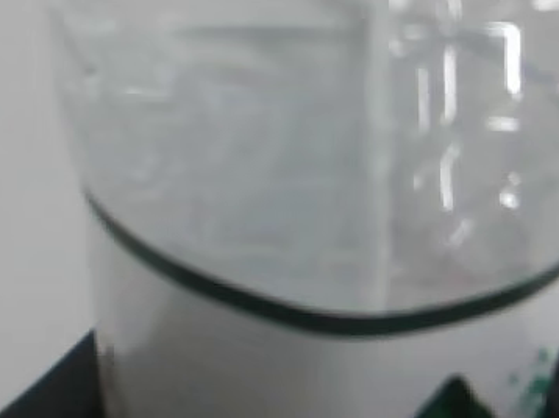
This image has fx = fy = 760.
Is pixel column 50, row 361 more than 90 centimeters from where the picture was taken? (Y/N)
N
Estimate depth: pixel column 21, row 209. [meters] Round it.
About 0.45 meters.
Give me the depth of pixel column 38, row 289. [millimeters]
Roughly 439 millimeters from the viewpoint.
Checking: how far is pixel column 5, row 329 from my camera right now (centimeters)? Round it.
The depth is 43 centimeters.
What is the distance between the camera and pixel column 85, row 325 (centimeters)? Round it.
About 43 centimeters.
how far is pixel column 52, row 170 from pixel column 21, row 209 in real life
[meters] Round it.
0.03 meters
